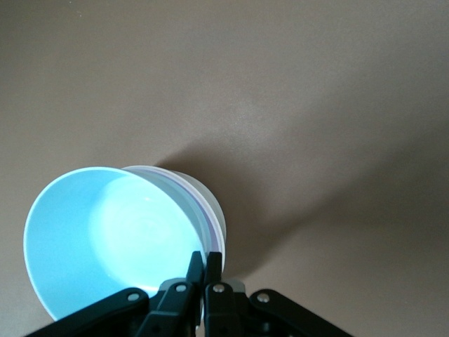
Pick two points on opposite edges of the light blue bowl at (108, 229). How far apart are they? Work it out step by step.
Real size ≈ 11.2 cm
Edge pixels: (25, 255), (204, 210)
Size in the image = sqrt((204 - 25)^2 + (255 - 210)^2) = 185 px
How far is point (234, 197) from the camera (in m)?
0.230
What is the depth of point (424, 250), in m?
0.196
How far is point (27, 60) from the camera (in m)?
0.269
